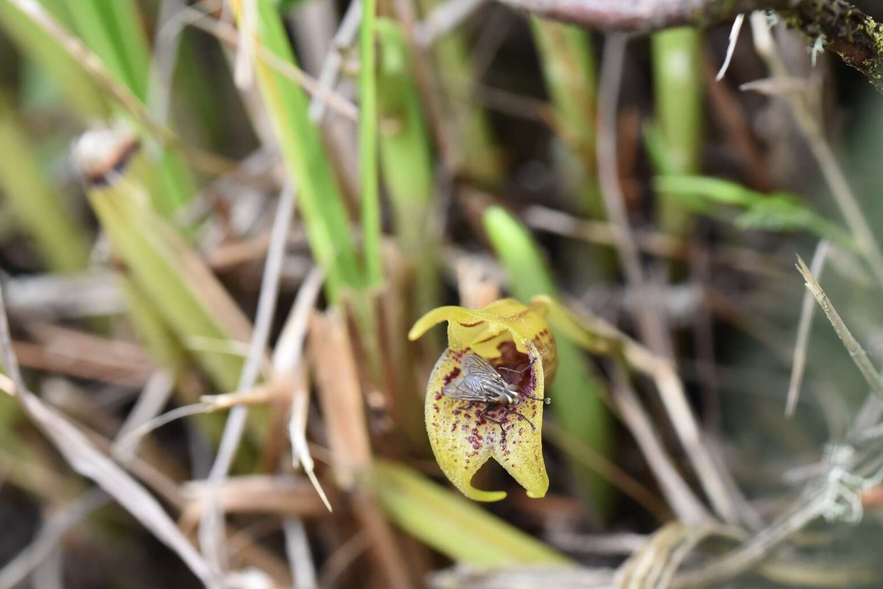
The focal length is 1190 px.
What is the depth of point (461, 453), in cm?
8.1
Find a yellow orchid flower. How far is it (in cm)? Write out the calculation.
Position in the image: (484, 420)
Edges: (488, 500), (495, 300)
Size in pixels = sqrt((495 - 488)^2 + (500 - 300)^2) = 200 px
Physical size: about 1.4 cm
Depth = focal length * physical size / size in pixels = 1190 * 1.4 / 200 = 8.3 cm
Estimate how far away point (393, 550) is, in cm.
11.7
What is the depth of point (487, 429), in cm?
8.1
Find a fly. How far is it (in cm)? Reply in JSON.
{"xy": [488, 387], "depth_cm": 8.2}
